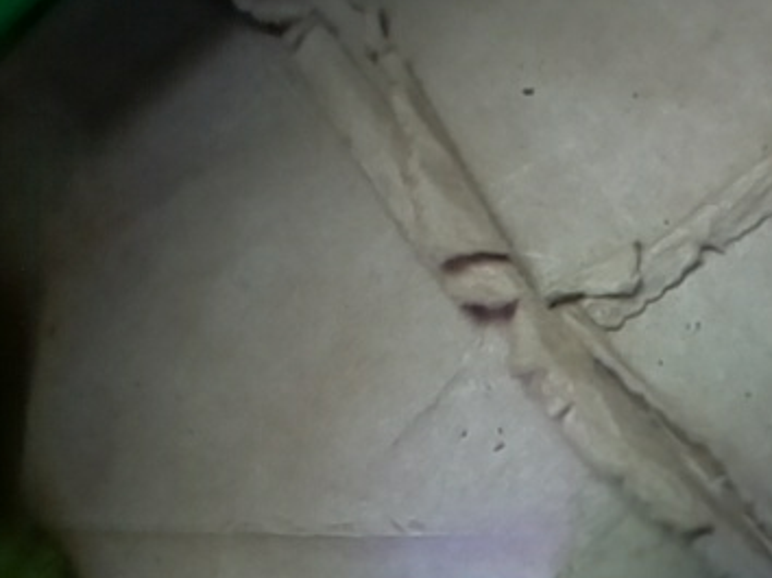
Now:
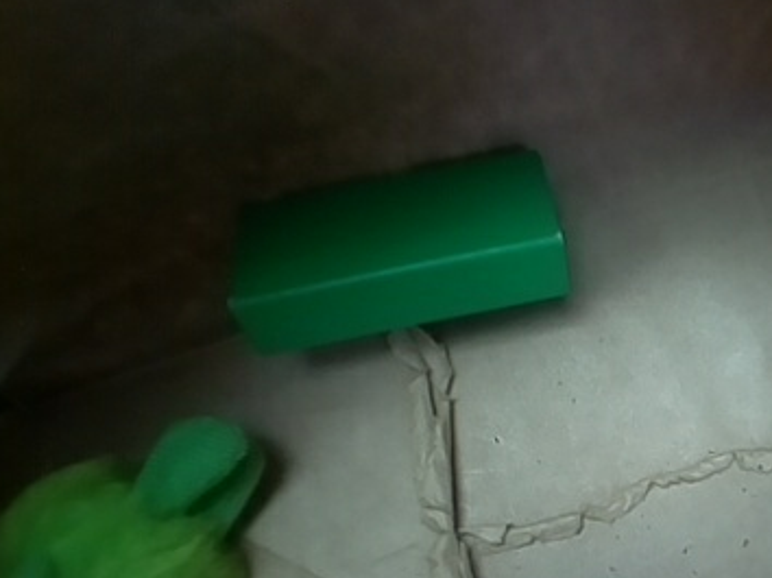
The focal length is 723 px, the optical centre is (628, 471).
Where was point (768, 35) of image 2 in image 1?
out of view
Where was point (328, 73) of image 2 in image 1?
out of view
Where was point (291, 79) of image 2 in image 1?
out of view
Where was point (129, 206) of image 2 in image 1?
out of view
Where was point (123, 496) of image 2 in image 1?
out of view
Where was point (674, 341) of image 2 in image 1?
out of view
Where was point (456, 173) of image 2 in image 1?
out of view
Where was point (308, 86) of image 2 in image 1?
out of view
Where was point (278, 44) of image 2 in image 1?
out of view
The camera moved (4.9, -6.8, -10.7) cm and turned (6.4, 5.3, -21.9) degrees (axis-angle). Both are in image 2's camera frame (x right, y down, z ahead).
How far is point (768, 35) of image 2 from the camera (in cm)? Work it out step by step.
Same point in image 1: out of view, so can't triangulate
Depth by eye ≈ 14.2 cm
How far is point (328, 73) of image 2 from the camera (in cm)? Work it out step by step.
Same point in image 1: out of view, so can't triangulate
Depth by eye ≈ 12.1 cm
